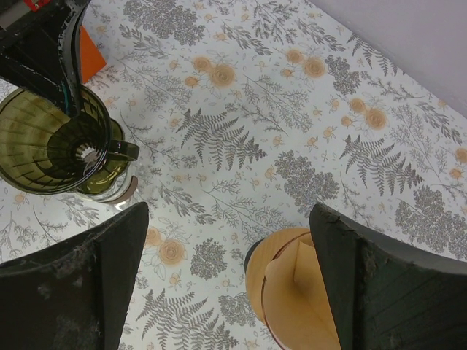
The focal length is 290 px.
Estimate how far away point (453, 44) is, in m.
0.459
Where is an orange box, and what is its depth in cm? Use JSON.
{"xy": [93, 62], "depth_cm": 46.5}
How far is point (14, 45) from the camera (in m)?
0.202
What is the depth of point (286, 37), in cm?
53.5
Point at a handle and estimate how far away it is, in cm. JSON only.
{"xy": [124, 151], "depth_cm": 26.2}
